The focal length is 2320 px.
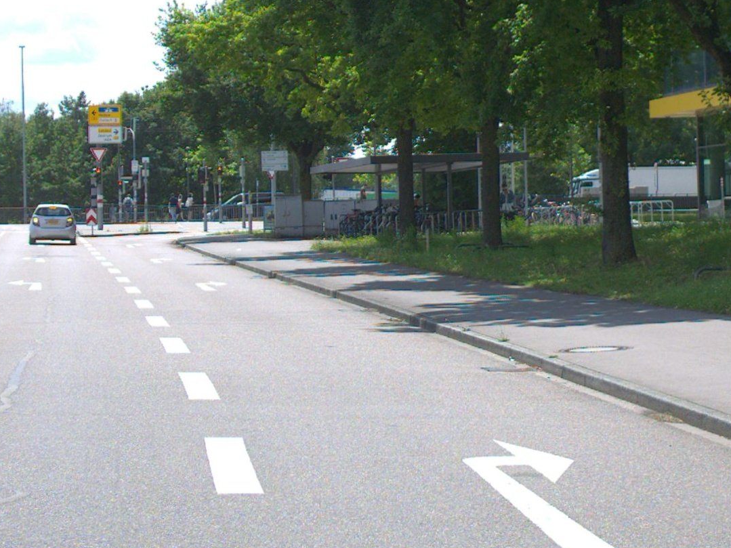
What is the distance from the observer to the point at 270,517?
11.6 meters

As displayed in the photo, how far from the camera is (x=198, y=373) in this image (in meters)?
21.3

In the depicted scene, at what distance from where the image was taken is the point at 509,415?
17.3 metres

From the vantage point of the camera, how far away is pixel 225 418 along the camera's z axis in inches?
659

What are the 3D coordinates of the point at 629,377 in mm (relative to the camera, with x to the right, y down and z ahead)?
(2264, 879, 19935)

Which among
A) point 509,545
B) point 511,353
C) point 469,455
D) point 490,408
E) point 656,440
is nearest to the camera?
point 509,545

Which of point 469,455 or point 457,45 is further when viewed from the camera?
point 457,45

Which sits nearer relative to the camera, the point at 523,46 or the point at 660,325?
the point at 660,325

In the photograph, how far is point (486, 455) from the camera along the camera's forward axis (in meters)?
14.5

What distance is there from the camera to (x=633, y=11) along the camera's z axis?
39029 mm

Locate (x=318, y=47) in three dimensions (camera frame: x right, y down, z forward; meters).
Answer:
(-1.33, -6.30, 65.08)

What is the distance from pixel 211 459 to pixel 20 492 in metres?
1.99

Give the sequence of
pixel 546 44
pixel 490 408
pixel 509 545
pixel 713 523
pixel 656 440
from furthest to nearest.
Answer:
pixel 546 44 → pixel 490 408 → pixel 656 440 → pixel 713 523 → pixel 509 545

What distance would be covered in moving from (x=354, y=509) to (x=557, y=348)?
12.0 meters

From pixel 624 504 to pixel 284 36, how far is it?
54.5 meters

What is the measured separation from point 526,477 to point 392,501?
141 cm

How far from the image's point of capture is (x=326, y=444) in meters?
15.2

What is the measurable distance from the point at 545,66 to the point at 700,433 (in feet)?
94.4

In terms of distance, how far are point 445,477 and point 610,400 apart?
5.79m

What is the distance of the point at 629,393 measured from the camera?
1925 centimetres

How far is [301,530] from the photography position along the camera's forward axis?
11079mm

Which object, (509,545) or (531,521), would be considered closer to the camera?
(509,545)

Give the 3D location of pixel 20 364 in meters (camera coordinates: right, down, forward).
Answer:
(-3.26, 0.86, 21.95)
